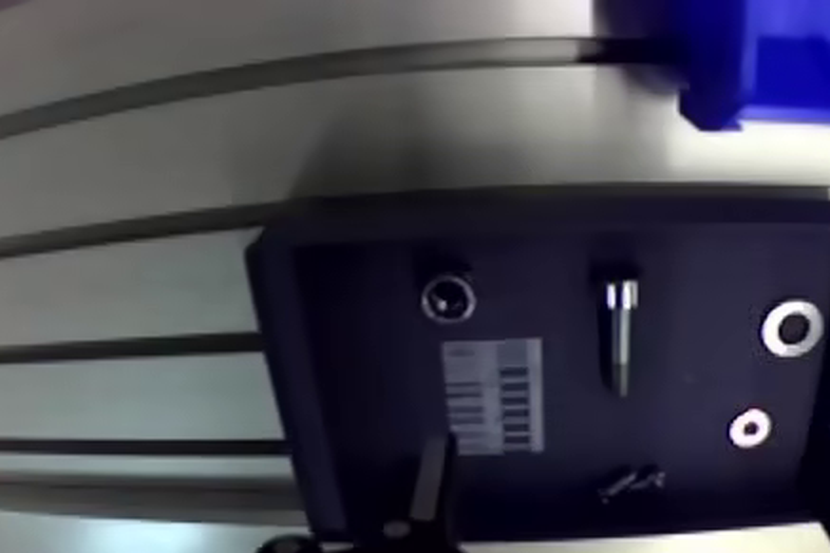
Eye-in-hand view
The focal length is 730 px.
What is the larger object in real life, the washer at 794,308 or the label? The label.
To get to the black tray at 724,253, does the label need to travel up or down in the frame? Up.
In the picture, is the washer further left or further right than the label? Right.
